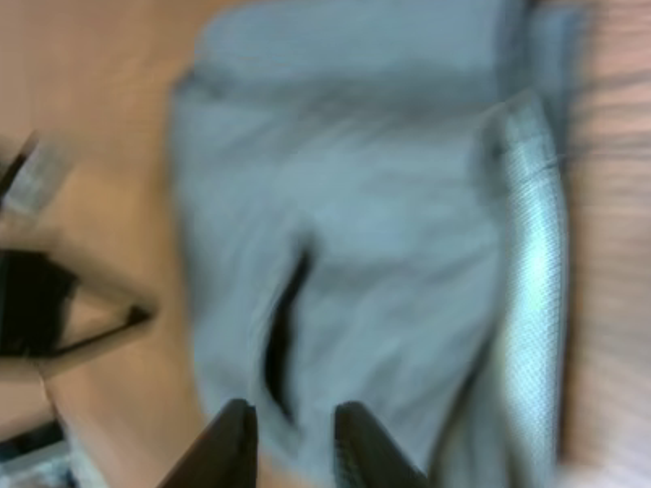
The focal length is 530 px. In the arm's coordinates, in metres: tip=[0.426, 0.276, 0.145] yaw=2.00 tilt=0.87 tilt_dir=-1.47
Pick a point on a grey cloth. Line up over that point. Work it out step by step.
Grey cloth: at (342, 190)
Going straight down, the gripper lands at: (602, 280)
Error right in the picture ~ -0.115 m
Error up in the picture ~ 0.026 m
Picture right, in the arm's axes = (cos(yaw), sin(yaw)) = (cos(2.00), sin(2.00)) = (-0.416, 0.909)
Picture up, in the arm's axes = (-sin(yaw), cos(yaw)) = (-0.909, -0.416)
Move = error right * picture right + error up * picture up = -0.115 * (-0.416, 0.909) + 0.026 * (-0.909, -0.416) = (0.024, -0.115) m
Goal = tip + move = (0.426, 0.276) + (0.024, -0.115) = (0.450, 0.161) m
Length of the move = sqrt(0.024**2 + (-0.115)**2) = 0.117 m
Lined up to begin with (within 0.02 m)? 0.117 >= 0.02, so no
